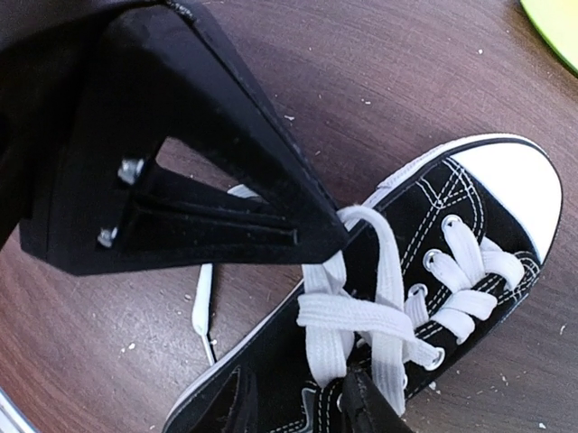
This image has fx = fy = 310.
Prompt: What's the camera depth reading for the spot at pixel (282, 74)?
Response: 178 millimeters

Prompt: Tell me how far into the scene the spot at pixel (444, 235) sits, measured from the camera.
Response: 119 millimeters

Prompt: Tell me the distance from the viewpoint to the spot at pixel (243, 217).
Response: 85 millimeters

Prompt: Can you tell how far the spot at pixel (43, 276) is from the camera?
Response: 158 millimeters

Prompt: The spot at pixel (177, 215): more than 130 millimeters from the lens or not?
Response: No

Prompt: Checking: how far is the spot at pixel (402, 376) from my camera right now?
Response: 85 millimeters

